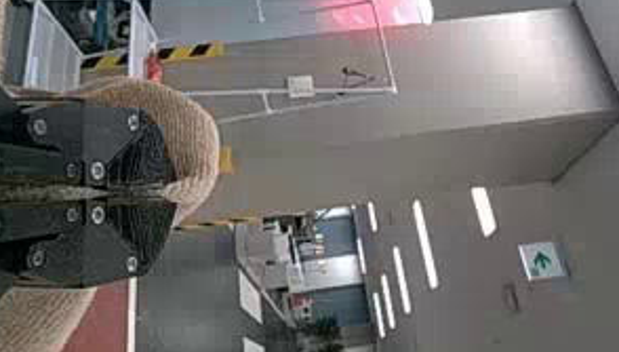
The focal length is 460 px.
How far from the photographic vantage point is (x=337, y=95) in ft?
7.334

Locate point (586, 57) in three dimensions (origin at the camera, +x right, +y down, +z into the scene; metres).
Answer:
(1.402, -0.597, 2.251)

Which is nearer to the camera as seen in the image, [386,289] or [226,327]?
[226,327]

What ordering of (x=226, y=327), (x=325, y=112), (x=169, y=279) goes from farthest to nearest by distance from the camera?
(x=226, y=327)
(x=169, y=279)
(x=325, y=112)

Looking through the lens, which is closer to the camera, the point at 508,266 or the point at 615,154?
the point at 615,154

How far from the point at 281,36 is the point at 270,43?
83 mm

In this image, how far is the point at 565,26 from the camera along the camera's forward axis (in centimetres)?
234.3

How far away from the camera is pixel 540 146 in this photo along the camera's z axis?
2.375 metres

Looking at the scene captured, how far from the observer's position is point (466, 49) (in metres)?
2.313

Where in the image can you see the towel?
(196, 138)

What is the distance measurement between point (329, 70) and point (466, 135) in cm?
75.1

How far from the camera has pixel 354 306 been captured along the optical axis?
14486 millimetres

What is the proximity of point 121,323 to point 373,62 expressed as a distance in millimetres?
2021

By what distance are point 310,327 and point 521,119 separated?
13.190 meters

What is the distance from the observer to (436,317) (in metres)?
6.226

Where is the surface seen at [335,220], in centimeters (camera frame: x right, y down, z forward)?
(87.4, 144.5, 1483.5)

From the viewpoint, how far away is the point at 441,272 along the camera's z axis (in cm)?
582.3

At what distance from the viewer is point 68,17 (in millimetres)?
2388
